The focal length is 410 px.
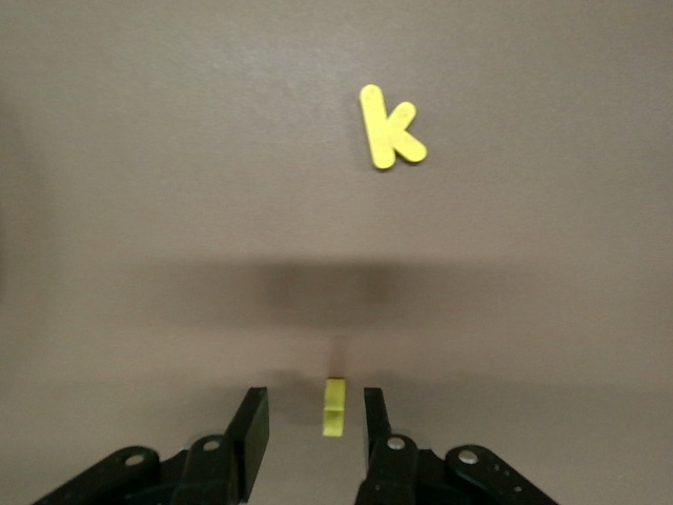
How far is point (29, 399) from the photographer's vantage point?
187 mm

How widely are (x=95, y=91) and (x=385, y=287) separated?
0.15m

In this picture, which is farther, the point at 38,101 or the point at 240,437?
the point at 38,101

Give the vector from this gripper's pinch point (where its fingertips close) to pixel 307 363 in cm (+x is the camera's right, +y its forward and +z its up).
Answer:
(-0.5, 2.4, 1.3)

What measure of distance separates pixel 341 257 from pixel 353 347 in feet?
0.14

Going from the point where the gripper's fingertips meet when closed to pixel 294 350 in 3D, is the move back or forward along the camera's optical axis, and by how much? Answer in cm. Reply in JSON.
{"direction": "forward", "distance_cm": 2.3}

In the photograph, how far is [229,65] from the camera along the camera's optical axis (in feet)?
0.54

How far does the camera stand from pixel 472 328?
0.19 m

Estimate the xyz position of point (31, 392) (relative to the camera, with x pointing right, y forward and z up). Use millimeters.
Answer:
(-143, 187, -63)

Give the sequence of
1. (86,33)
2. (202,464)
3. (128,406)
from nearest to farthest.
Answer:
(202,464), (86,33), (128,406)

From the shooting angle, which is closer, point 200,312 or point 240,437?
point 240,437

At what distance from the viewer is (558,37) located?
0.17 meters

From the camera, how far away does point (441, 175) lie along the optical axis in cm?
17.5

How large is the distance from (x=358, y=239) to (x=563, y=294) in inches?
3.87

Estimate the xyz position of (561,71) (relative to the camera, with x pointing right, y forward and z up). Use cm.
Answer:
(9.3, 17.0, 7.8)

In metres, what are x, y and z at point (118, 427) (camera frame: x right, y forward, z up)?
(-0.105, 0.191, -0.081)

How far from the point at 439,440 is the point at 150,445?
13.9cm

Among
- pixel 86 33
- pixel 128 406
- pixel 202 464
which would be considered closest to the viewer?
pixel 202 464

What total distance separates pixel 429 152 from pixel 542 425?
143 millimetres

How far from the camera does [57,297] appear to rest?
17.9 cm

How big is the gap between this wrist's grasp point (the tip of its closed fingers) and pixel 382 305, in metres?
0.05

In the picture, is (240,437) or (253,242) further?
(253,242)

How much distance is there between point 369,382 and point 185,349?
0.09 meters

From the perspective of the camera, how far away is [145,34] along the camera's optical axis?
162 millimetres

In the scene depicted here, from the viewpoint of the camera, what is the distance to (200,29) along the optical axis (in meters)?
0.16

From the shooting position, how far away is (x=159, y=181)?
6.78 inches

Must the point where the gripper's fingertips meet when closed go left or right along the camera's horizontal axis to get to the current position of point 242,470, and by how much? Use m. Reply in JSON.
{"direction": "left", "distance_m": 0.020}
